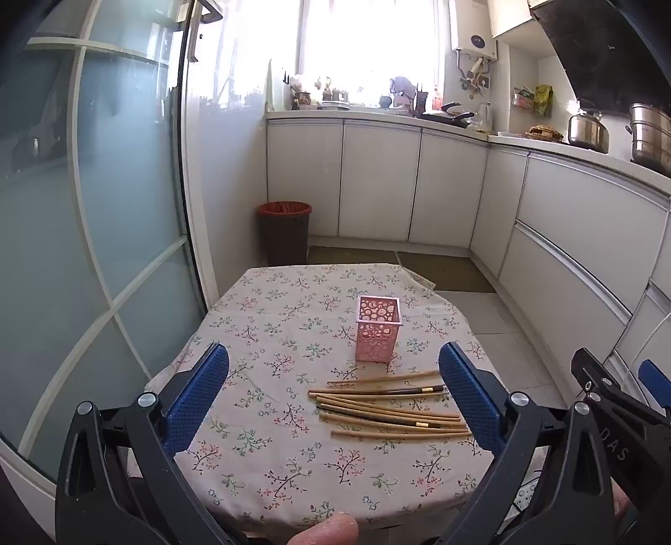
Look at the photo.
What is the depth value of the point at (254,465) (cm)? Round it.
Looks like 27 cm.
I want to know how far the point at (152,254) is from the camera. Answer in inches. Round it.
It's roughly 15 in from the lens.
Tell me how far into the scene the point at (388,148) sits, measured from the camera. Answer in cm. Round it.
That's 119 cm.
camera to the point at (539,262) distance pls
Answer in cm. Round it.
The camera is 78 cm from the point at (539,262).
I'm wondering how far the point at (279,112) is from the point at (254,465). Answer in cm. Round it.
138 cm
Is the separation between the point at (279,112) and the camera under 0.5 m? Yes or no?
No.
